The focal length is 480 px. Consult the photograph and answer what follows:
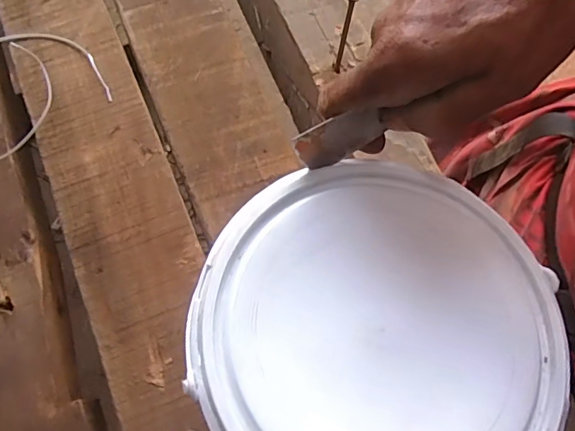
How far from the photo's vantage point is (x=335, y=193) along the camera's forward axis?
0.256m

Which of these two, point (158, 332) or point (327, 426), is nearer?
point (327, 426)

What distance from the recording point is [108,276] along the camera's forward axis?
0.418 m

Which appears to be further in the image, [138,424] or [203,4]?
[203,4]

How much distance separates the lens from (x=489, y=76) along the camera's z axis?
20.2cm

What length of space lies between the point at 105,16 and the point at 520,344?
48.6 cm

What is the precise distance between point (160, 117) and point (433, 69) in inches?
13.14

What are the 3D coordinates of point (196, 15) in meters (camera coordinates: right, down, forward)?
(-0.100, -0.221, 0.521)

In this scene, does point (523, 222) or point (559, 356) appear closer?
point (559, 356)

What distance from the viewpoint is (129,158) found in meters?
0.454

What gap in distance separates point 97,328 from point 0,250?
117 millimetres

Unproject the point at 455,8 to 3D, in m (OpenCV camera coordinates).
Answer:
(0.067, -0.083, 0.194)

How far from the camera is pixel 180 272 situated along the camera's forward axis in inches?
16.72

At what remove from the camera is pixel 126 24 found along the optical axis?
50.4cm

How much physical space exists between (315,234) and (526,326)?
114 millimetres

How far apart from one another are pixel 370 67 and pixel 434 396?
155 millimetres

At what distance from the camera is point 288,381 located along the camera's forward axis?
0.221 meters

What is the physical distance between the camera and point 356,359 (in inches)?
9.08

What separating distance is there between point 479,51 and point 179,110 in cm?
34.3

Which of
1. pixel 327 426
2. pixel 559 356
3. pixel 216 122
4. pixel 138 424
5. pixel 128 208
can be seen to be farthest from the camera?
pixel 216 122

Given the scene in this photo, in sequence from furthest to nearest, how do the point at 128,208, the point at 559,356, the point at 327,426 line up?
the point at 128,208 → the point at 559,356 → the point at 327,426

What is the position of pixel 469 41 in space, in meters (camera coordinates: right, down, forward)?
(0.072, -0.069, 0.193)

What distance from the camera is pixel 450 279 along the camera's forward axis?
0.250 metres
